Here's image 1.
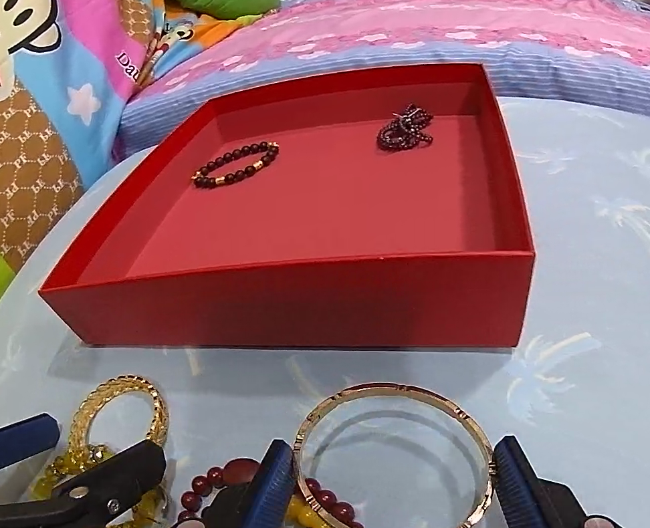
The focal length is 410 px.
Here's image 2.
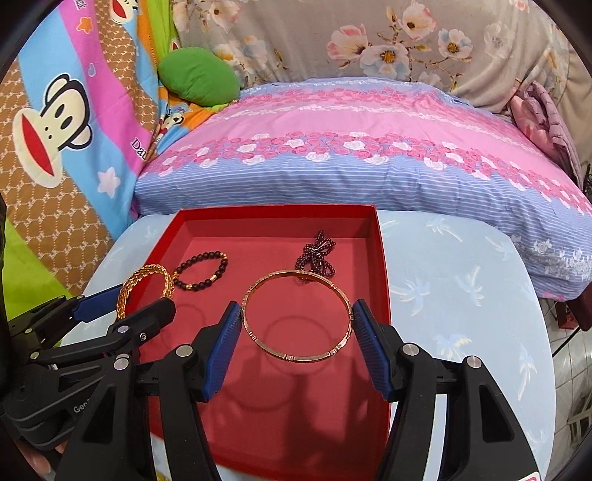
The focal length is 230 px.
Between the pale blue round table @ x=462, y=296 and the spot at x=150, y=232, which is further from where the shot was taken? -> The spot at x=150, y=232
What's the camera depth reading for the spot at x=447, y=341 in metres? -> 0.163 m
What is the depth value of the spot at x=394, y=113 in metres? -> 0.490 m
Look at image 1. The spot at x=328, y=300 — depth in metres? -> 0.151 m
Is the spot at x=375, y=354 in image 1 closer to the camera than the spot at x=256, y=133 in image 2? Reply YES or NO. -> YES
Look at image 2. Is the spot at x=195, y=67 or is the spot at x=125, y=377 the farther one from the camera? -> The spot at x=195, y=67
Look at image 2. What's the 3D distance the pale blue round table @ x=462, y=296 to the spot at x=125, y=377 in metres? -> 0.268 m
